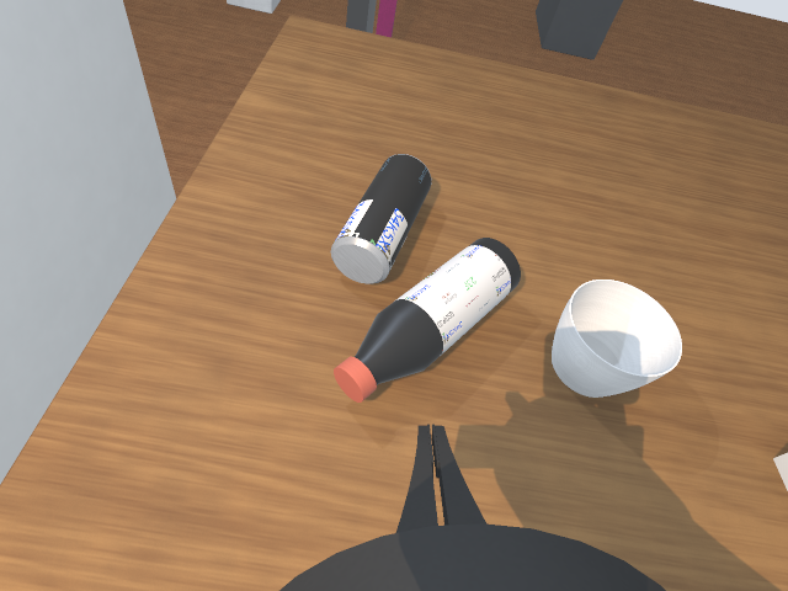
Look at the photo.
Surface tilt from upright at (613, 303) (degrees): 10
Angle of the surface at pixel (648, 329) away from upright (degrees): 10
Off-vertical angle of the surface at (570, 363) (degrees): 12
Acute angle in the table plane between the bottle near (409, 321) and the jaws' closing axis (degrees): 47
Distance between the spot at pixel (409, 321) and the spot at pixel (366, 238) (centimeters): 8.6
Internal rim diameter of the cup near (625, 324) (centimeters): 8.4
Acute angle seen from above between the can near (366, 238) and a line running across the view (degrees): 71
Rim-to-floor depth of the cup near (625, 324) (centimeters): 5.9
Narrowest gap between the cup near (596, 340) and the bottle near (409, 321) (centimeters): 4.5
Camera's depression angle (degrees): 52
